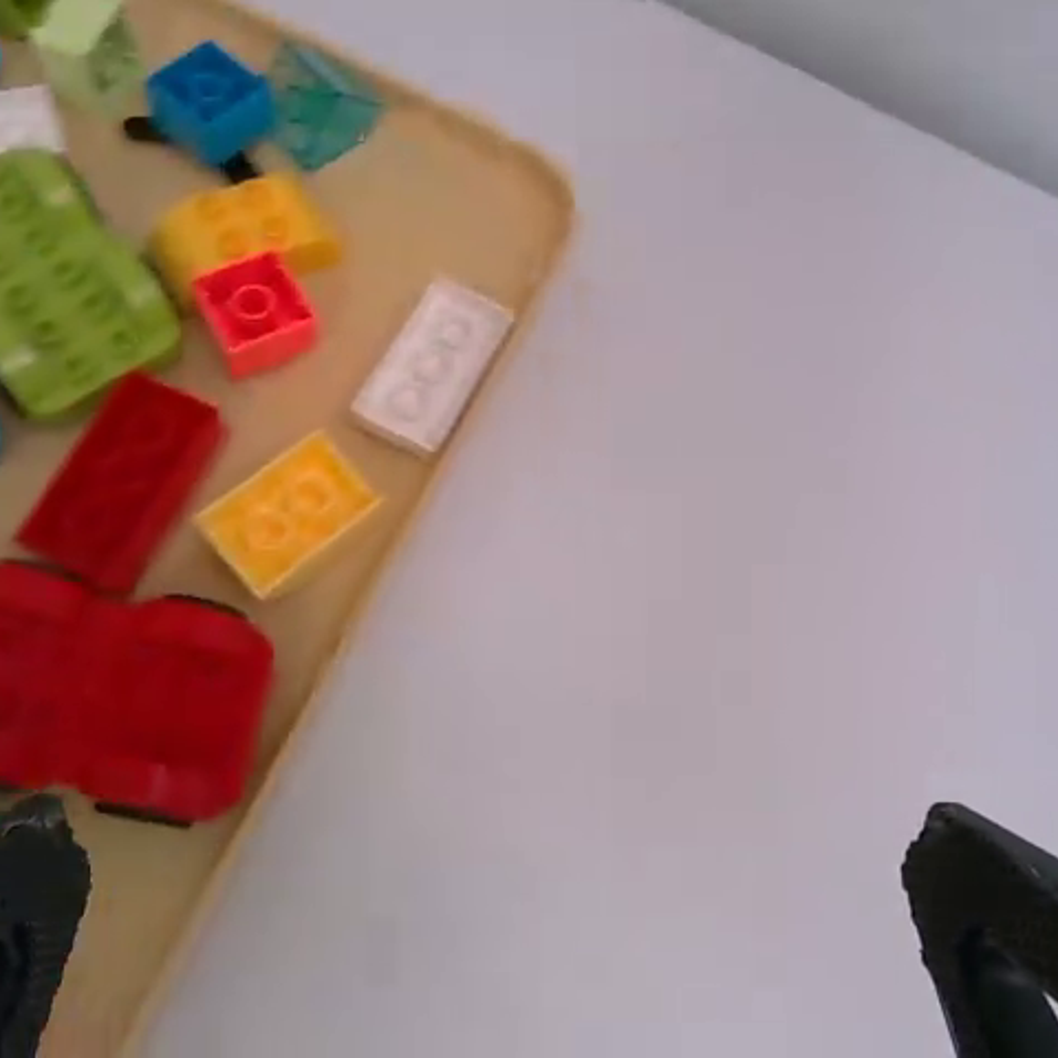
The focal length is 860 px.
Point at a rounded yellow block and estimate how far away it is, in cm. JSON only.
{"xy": [245, 228], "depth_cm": 29.7}
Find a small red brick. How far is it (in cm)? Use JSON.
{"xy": [254, 314], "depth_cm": 29.4}
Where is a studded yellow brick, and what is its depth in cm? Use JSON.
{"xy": [287, 512], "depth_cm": 26.2}
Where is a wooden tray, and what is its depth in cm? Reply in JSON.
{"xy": [534, 195], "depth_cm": 34.5}
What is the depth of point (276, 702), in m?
0.262
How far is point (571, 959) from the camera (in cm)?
25.6
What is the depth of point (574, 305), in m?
0.334
